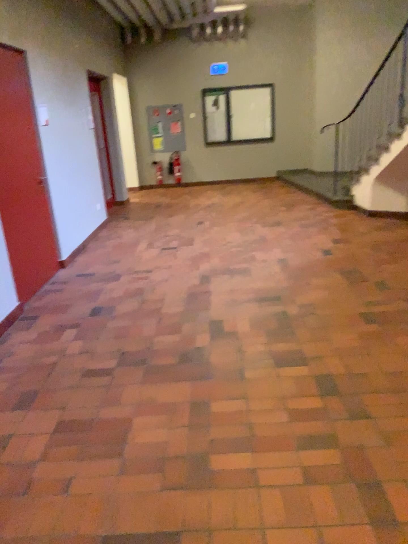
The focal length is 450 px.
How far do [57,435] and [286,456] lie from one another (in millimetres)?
1139

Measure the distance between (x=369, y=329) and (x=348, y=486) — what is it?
1500 millimetres

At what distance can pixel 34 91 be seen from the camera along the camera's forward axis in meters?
4.72

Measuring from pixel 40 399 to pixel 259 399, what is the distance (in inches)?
49.1

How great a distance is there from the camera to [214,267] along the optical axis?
15.2ft

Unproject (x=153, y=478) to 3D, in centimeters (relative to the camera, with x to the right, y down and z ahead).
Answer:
(-22, 93, 197)

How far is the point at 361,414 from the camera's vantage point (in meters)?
2.30

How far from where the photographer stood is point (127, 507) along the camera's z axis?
1.83m

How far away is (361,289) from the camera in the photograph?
387 cm

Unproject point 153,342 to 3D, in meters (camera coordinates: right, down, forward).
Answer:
(-0.35, 0.54, 3.19)

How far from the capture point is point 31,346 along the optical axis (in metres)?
3.23

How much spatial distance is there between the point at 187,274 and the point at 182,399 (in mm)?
2093

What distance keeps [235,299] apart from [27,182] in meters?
2.24

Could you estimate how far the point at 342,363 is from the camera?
277 centimetres

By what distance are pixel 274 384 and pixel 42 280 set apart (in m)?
2.73

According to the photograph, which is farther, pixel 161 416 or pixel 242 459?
pixel 161 416

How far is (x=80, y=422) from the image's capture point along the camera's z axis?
236 cm

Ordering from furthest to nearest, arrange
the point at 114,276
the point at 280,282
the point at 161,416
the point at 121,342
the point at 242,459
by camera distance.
the point at 114,276, the point at 280,282, the point at 121,342, the point at 161,416, the point at 242,459

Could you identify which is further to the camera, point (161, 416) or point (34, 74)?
point (34, 74)

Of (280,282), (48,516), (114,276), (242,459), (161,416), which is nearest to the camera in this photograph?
(48,516)

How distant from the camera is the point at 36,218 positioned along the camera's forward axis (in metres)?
4.34

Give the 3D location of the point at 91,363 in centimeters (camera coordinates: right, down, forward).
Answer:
(-73, 64, 295)

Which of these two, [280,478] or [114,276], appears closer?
[280,478]
